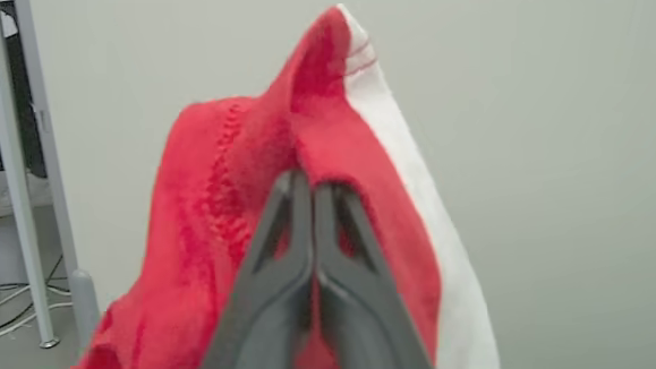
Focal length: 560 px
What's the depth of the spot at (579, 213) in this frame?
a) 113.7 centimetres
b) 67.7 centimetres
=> b
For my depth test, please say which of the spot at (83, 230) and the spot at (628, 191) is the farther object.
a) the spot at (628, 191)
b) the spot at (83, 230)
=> b
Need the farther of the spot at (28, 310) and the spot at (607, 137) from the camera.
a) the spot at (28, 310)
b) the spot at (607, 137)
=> a
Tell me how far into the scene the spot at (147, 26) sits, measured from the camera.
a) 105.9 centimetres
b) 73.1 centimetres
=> b
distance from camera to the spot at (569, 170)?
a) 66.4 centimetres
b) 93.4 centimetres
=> a
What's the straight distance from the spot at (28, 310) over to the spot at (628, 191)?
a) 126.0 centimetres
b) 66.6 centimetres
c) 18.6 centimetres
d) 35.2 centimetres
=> a
